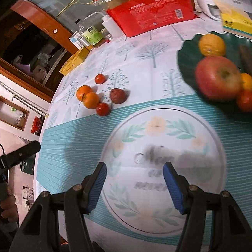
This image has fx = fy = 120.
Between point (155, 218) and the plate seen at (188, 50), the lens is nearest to point (155, 218).
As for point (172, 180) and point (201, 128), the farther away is point (201, 128).
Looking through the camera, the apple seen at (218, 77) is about 9 centimeters away.
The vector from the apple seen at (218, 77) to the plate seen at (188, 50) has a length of 13 centimeters.
